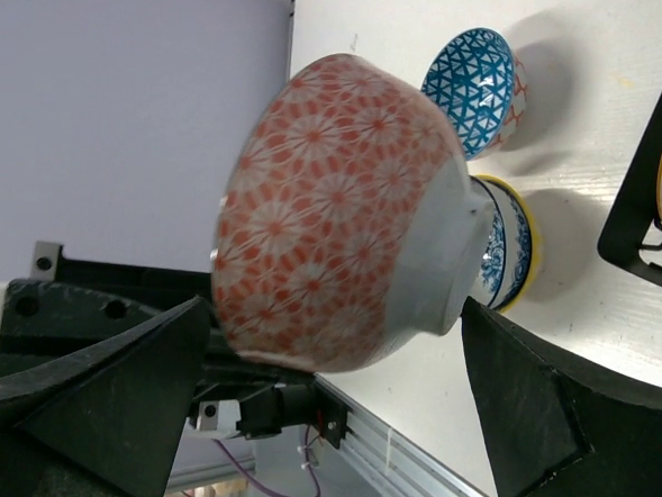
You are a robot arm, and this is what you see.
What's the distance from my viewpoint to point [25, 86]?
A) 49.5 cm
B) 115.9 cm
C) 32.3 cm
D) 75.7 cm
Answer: D
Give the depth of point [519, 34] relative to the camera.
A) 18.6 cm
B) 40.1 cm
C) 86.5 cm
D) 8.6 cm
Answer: B
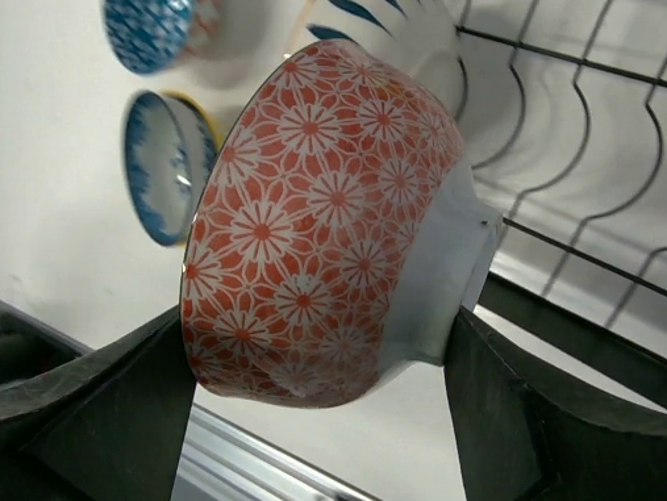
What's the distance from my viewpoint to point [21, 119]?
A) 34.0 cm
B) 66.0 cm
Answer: B
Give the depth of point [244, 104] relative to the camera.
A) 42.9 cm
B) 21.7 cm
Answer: A
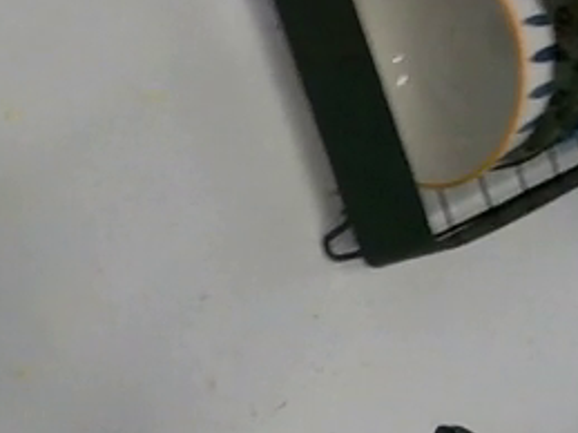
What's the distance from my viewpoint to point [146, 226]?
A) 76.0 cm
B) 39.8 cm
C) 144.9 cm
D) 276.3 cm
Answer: B
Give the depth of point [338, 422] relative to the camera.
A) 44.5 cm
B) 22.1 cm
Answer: A
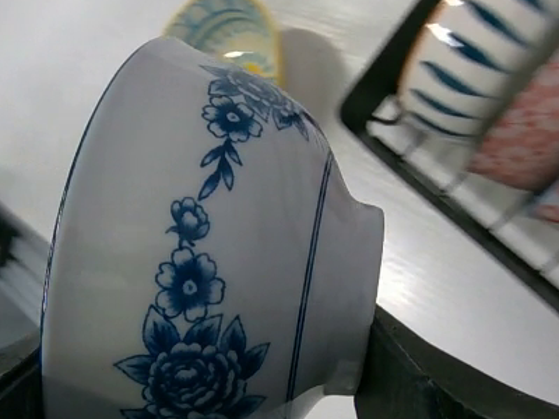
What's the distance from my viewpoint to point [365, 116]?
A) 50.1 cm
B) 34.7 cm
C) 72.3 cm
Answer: B
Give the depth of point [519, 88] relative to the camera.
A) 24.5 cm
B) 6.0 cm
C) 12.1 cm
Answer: A
